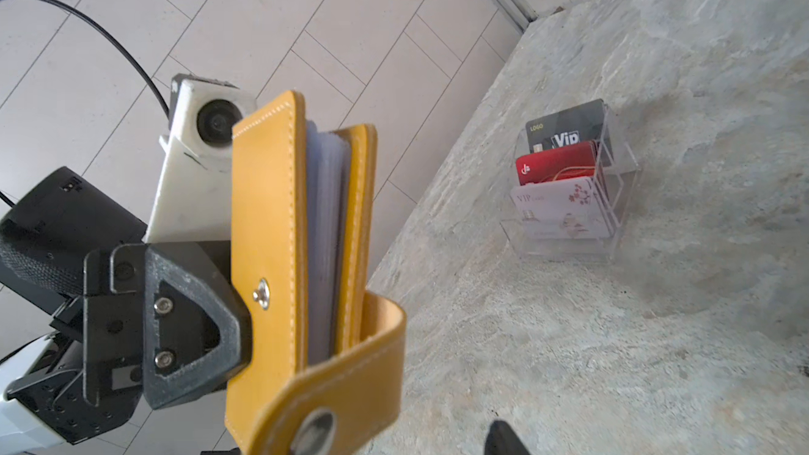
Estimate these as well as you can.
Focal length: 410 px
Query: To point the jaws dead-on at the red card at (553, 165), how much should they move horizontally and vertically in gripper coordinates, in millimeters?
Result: The sideways and vertical offset from the gripper's axis to the red card at (553, 165) is 163 mm to the right and 56 mm down.
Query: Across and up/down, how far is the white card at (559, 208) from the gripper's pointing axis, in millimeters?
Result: Move 165 mm to the right and 86 mm down.
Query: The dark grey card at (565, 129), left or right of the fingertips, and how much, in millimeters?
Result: 177 mm to the right, more or less.
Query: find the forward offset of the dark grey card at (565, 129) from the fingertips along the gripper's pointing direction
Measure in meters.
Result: Close to 0.326 m.
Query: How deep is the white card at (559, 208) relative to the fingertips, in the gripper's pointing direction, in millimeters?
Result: Something like 283 mm.
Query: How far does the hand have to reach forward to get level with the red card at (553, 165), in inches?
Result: Approximately 12.2 in.
